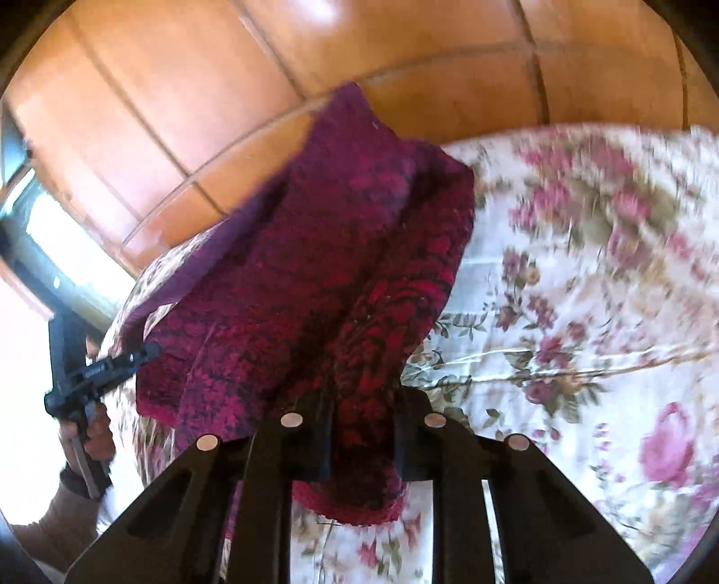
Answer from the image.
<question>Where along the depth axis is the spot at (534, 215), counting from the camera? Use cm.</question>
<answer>roughly 20.9 cm</answer>
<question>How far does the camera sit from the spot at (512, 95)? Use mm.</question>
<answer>roughly 285 mm</answer>
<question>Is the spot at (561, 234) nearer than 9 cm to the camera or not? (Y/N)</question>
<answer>N</answer>
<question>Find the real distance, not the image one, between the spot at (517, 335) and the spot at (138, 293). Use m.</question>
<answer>roughly 0.918 m</answer>
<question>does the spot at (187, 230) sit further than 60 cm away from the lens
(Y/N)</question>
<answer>Y</answer>
